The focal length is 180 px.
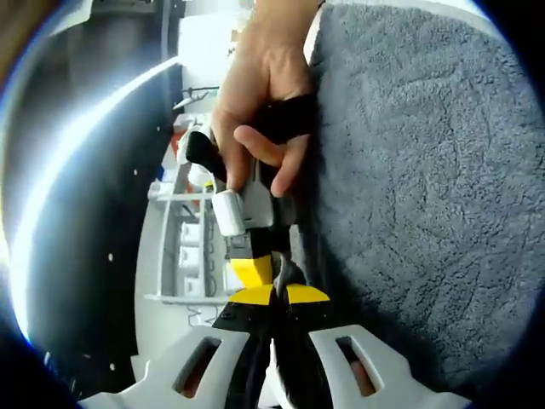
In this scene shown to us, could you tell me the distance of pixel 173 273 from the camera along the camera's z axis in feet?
7.313

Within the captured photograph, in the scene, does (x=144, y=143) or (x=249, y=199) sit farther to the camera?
(x=144, y=143)

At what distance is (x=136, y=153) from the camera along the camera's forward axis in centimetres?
258.7

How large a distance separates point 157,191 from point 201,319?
6.942ft

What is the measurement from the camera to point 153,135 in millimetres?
3195

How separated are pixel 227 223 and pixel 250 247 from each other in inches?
0.87

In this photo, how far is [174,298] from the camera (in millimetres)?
1600

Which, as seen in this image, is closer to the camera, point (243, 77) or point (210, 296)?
point (243, 77)

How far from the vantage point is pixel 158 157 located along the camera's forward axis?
3511 mm

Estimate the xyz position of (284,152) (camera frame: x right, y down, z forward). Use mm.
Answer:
(7, -39, 134)

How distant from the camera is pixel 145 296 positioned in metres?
1.521

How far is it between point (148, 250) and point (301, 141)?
3320 mm

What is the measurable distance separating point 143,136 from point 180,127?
1572 millimetres

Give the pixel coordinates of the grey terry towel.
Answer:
(426,187)

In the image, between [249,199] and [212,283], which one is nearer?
[249,199]

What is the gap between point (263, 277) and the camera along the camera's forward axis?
0.121 m

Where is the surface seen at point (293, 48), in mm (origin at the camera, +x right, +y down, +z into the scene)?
(14, -122, 102)

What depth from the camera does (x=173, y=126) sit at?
13.624 ft
